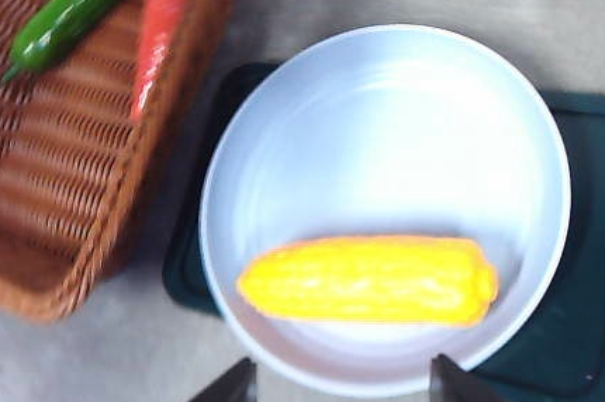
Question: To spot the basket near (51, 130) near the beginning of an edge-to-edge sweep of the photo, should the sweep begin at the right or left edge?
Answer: Left.

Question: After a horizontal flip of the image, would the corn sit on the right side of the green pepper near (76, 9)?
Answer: No.

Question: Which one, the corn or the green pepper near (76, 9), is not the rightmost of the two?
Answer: The green pepper.

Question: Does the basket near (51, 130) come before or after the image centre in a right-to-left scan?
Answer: After.

